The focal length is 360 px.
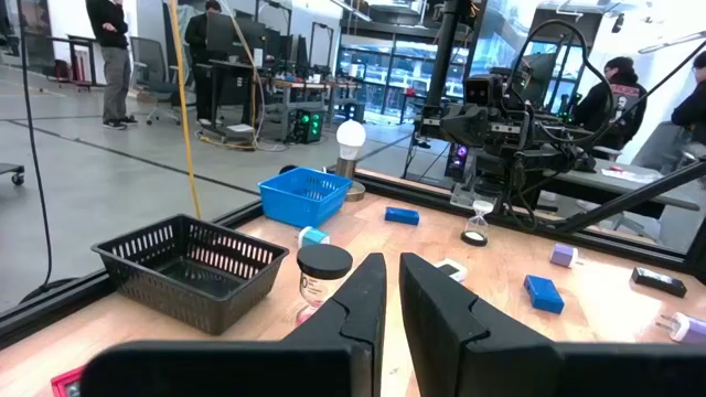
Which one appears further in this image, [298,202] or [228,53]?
[228,53]

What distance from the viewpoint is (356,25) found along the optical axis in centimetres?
375.0

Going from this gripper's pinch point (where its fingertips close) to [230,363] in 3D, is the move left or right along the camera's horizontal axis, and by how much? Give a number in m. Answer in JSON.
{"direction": "left", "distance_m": 0.023}

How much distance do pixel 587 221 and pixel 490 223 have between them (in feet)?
0.559

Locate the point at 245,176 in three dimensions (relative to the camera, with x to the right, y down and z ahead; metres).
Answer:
(-0.922, -0.219, 2.990)

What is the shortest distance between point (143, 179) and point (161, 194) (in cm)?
34.8

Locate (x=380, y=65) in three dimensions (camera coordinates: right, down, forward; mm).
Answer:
(257, -1453, 3770)

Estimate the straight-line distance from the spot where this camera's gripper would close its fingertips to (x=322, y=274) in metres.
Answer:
0.172

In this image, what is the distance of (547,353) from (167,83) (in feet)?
15.857

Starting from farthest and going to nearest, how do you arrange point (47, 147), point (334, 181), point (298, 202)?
point (47, 147), point (334, 181), point (298, 202)

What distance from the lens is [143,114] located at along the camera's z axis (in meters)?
4.355

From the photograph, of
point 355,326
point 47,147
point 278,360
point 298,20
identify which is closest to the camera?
point 278,360

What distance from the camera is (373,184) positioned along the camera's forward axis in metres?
0.790

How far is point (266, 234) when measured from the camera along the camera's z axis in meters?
0.528

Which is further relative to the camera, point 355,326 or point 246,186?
point 246,186

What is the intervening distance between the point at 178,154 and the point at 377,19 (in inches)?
93.47

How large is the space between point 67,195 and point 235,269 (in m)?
2.489

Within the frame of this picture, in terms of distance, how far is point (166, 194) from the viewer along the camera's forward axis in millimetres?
2474

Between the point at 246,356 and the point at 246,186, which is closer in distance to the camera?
the point at 246,356

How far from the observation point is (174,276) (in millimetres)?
396

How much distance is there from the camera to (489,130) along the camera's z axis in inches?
22.04

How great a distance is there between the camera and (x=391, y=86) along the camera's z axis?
3.783 m

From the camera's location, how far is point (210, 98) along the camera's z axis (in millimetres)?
3796

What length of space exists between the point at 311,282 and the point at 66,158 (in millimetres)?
3472

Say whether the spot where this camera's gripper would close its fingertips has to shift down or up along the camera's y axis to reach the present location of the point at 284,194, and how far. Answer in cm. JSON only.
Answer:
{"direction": "up", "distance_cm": 3.2}

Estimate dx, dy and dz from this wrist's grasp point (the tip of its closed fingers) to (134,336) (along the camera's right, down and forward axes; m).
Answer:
(-0.203, 0.097, 0.199)

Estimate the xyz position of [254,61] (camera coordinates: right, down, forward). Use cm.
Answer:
(-102.2, -143.1, 359.0)
